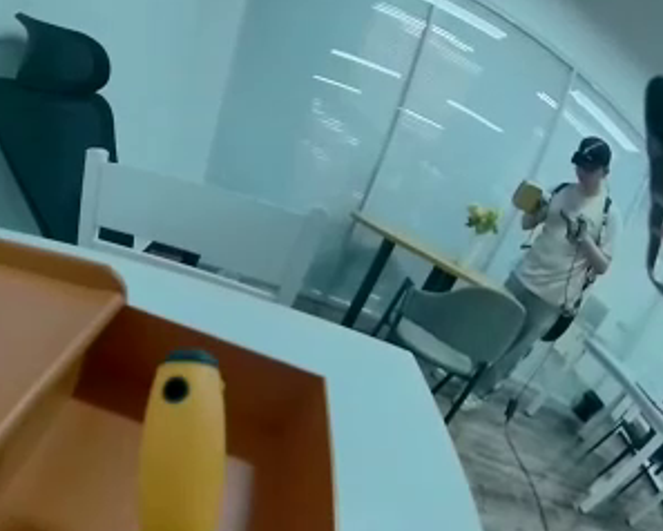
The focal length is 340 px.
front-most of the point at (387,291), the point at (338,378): The point at (338,378).
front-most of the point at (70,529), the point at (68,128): The point at (70,529).
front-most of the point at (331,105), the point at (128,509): The point at (128,509).
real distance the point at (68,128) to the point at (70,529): 37.2 inches.
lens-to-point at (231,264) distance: 19.7 inches.
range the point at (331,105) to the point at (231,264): 82.0 inches.
